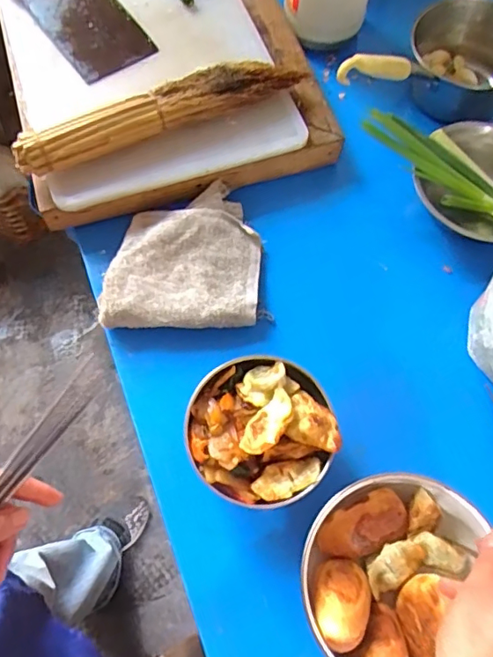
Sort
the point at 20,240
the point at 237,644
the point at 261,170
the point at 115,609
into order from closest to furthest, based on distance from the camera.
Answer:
the point at 237,644 → the point at 261,170 → the point at 115,609 → the point at 20,240

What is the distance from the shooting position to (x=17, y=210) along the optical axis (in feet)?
4.575

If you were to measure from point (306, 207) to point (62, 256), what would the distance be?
0.947 metres

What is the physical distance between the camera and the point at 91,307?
54.23 inches

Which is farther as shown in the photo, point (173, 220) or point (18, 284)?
point (18, 284)

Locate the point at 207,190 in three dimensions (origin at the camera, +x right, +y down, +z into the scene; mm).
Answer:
(-48, -167, 631)

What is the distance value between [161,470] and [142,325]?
16.7 cm

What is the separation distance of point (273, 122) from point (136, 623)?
1.059 m

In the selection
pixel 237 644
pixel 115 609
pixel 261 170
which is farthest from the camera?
pixel 115 609

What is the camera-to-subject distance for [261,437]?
475 mm

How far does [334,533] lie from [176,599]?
0.811 m

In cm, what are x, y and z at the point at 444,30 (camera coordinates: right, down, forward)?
(26.9, -40.5, 70.7)

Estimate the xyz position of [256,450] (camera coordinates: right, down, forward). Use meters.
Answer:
(0.009, 0.111, 0.472)

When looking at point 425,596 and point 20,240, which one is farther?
point 20,240

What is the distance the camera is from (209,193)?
631mm

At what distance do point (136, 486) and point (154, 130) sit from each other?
881mm

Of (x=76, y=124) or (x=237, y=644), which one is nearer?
(x=237, y=644)

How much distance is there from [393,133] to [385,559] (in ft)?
1.499

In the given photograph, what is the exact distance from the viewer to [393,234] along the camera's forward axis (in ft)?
2.257

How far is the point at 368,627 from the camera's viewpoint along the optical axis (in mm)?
447

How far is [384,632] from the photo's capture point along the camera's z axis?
43.8cm

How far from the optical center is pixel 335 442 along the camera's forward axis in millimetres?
471

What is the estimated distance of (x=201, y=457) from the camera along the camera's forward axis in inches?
18.91
